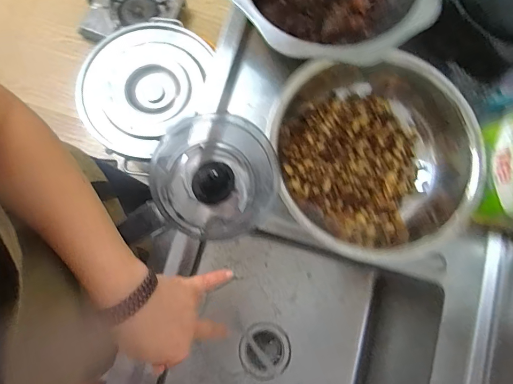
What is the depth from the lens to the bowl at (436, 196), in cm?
56.6
